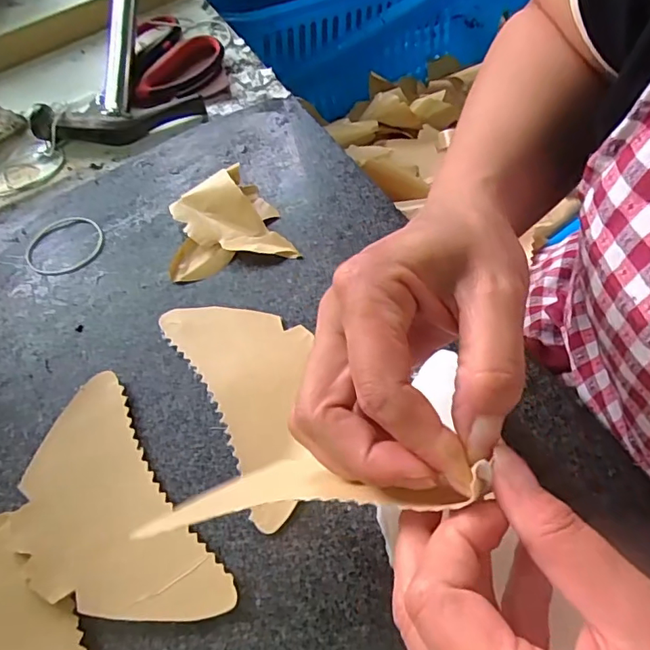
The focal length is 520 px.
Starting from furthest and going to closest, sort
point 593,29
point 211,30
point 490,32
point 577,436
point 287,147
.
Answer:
point 490,32 > point 211,30 > point 287,147 > point 577,436 > point 593,29

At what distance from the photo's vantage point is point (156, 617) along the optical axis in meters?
0.25

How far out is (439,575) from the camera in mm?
150

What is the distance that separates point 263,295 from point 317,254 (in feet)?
0.16

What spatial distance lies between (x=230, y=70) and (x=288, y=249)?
0.789 feet

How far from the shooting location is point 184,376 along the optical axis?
0.32 m

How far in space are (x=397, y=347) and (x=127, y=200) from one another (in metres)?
0.30

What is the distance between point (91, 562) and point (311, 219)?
251mm

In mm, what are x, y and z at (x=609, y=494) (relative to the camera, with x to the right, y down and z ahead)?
(147, 88, 267)

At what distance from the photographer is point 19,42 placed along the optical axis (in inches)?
20.30

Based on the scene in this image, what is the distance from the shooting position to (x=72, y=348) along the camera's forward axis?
0.34m

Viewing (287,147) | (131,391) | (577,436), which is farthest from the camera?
(287,147)

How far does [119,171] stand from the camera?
0.41 m

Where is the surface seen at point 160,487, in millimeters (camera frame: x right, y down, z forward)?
(-91, 89, 284)

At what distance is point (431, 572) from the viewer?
0.496 feet

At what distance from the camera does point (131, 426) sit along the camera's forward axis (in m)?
0.30

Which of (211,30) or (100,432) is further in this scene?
(211,30)

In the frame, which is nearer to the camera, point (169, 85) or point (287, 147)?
point (287, 147)

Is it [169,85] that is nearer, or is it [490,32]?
[169,85]

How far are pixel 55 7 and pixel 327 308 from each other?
52.2 cm

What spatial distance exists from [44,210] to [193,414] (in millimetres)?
218

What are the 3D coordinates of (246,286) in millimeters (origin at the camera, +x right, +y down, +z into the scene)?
(-53, -26, 349)

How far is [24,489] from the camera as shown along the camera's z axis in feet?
0.89
